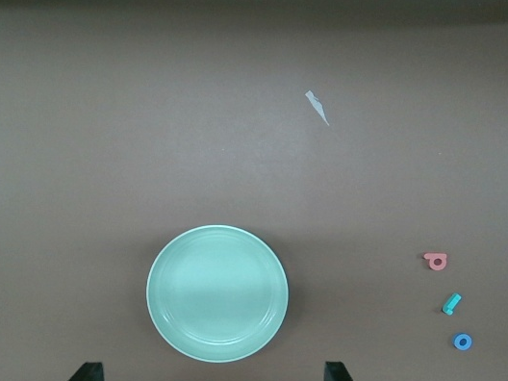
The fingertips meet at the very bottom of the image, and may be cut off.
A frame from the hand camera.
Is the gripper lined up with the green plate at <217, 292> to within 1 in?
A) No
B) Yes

A) No

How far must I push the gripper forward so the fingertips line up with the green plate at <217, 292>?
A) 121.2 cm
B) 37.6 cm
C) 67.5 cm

B) 37.6 cm

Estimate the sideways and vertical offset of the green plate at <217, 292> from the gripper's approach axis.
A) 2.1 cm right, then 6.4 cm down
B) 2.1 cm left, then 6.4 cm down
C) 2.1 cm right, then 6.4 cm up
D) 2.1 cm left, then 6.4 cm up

B) 2.1 cm left, then 6.4 cm down

